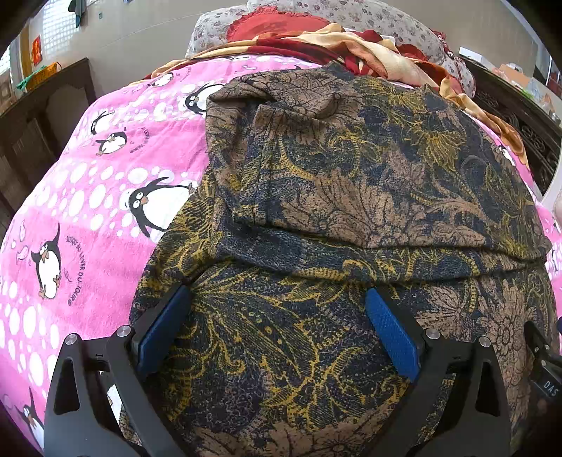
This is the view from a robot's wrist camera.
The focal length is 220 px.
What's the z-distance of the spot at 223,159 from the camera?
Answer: 14.4cm
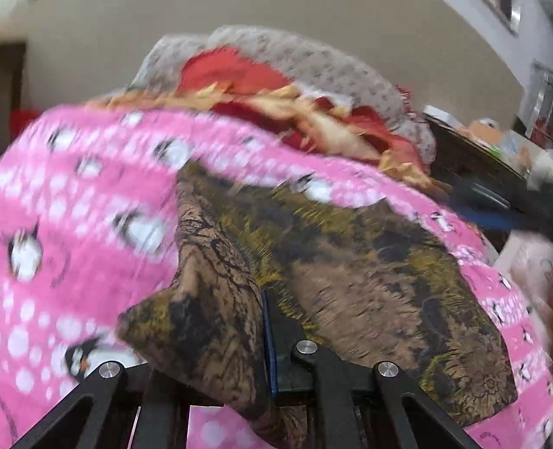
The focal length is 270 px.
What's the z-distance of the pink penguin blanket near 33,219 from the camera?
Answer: 15.8cm
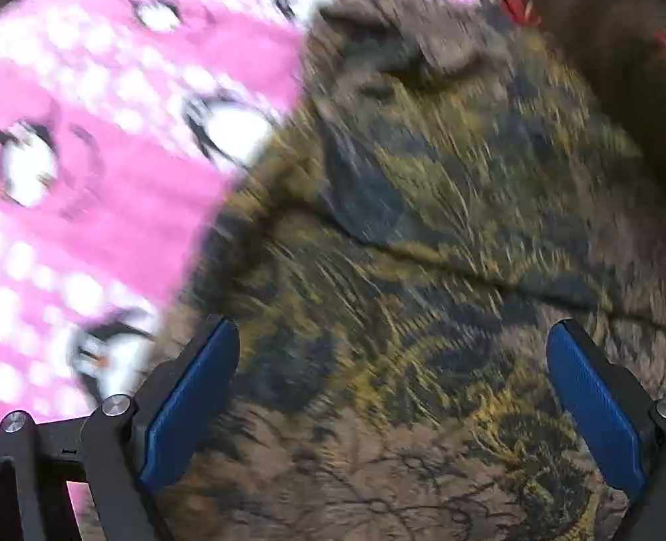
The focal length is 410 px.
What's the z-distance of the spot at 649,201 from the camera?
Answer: 23.3cm
